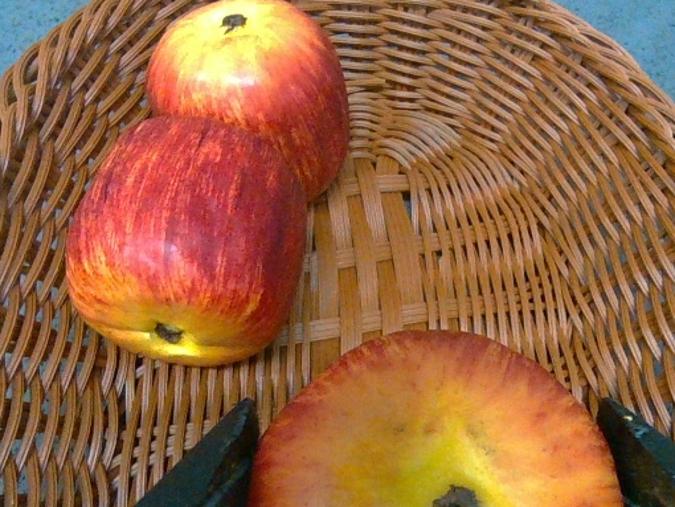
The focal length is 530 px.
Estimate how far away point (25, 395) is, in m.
0.148
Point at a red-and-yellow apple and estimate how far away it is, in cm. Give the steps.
Location: (437, 479)
Edges: (254, 468), (614, 468)
Size in the image = 614 - 254 = 360 px
Physical size ≈ 5.6 cm
Distance = focal length × physical size / size in the image = 530 × 5.6 / 360 = 8.2 cm
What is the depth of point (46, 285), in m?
0.160
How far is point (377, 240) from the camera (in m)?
0.218
